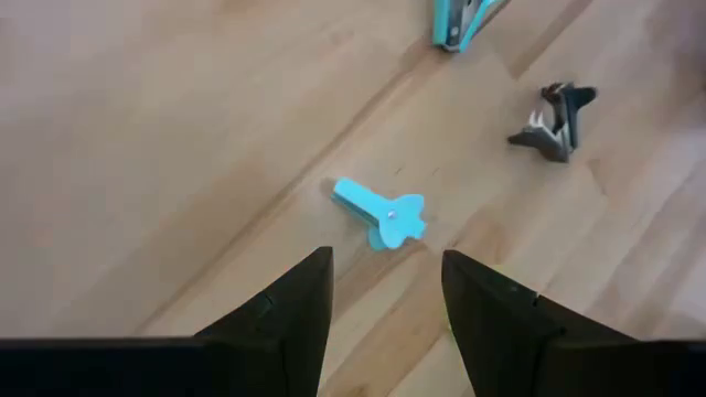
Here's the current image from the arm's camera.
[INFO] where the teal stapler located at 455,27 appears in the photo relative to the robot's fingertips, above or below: above
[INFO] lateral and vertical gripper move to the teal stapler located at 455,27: 0.054 meters to the right, 0.084 meters up
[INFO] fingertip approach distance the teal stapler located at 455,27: 0.162 meters
